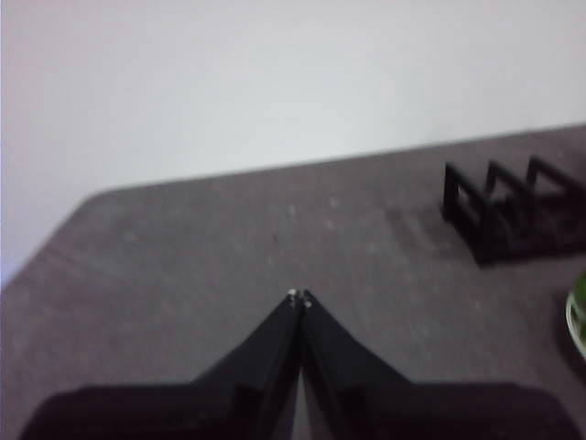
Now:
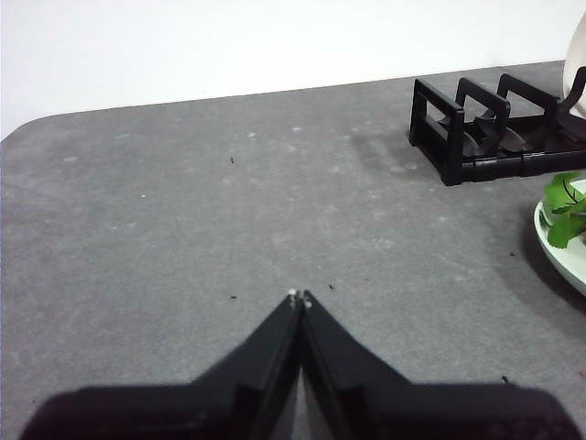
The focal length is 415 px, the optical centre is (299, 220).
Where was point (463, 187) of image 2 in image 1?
[497, 269]
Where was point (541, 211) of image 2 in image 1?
[572, 304]
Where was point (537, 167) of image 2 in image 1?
[568, 248]
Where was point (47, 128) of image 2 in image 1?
[108, 204]
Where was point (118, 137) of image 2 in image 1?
[172, 212]
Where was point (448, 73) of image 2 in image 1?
[480, 142]
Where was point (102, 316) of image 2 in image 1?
hidden
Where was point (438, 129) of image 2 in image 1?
[469, 212]
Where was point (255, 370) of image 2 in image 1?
on the gripper
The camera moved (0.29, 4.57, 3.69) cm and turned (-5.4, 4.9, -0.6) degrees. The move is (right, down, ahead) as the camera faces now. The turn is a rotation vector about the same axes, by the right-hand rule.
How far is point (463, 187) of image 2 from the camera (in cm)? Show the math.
Match in image 1: (497, 269)
Lens distortion: small
Corrected for the turn = (497, 269) rotated by (5.4, -4.9, 0.6) degrees = (454, 230)
Parallax in y = 230 - 187 = 43 px
Pixels from centre = 230 - 220 = 10 px
Depth = (focal length × move down - pixels from centre × move ahead) / parallax = (415 × 4.57 - 10 × 3.69) / 43 = (1896.55 - 36.9) / 43 = 1859.65 / 43 = 43.2 cm
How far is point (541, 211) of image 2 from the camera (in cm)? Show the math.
Match in image 1: (572, 304)
Lens distortion: small
Corrected for the turn = (572, 304) rotated by (5.4, -4.9, 0.6) degrees = (520, 263)
Parallax in y = 263 - 211 = 52 px
Pixels from centre = 263 - 220 = 43 px
Depth = (focal length × move down - pixels from centre × move ahead) / parallax = (415 × 4.57 - 43 × 3.69) / 52 = (1896.55 - 158.67) / 52 = 1737.88 / 52 = 33.4 cm
